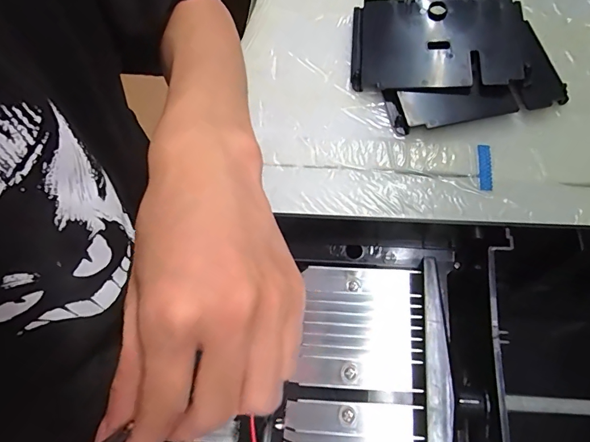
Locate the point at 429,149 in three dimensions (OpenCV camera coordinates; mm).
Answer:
(135, -71, 394)

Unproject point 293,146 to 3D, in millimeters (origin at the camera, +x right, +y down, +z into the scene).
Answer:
(1, -77, 421)

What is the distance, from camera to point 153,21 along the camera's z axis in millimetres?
300

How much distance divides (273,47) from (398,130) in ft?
0.59

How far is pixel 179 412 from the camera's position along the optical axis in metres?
0.17

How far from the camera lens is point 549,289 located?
311mm

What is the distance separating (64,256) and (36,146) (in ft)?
0.25

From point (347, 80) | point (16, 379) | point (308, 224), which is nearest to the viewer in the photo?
point (308, 224)

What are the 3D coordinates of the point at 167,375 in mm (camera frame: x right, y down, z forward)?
(-45, 56, 159)

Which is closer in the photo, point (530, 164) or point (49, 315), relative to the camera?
point (49, 315)

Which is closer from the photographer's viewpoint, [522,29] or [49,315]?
[49,315]

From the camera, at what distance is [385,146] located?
0.40 meters

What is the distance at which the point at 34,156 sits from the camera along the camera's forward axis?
0.23 m

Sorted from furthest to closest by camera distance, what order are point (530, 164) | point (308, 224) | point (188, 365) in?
point (530, 164) > point (308, 224) > point (188, 365)

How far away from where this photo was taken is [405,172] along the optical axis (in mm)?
388

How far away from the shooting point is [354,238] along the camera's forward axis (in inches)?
10.30

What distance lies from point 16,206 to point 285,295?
163 millimetres

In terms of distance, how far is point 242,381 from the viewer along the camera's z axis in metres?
0.17

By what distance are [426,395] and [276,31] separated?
16.62 inches

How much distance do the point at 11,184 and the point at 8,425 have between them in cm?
17.1

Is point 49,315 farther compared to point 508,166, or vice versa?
point 508,166

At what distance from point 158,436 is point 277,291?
0.07m

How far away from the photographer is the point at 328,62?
447 mm
